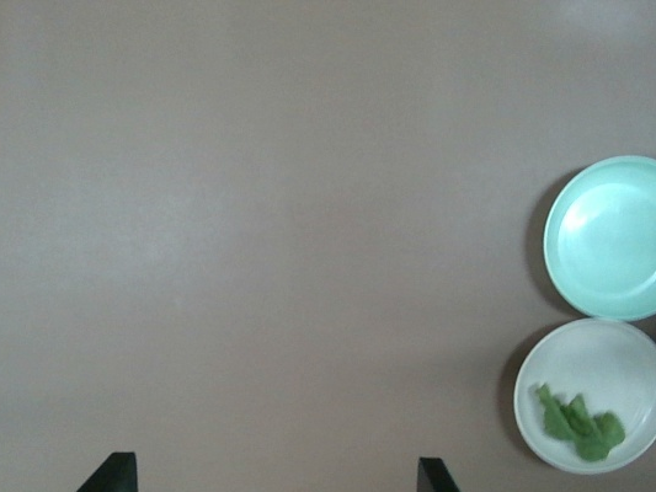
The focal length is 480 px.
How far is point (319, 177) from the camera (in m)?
0.59
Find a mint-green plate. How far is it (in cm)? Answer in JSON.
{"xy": [622, 222], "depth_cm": 59.1}
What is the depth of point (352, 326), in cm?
61.1
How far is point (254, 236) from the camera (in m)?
0.60
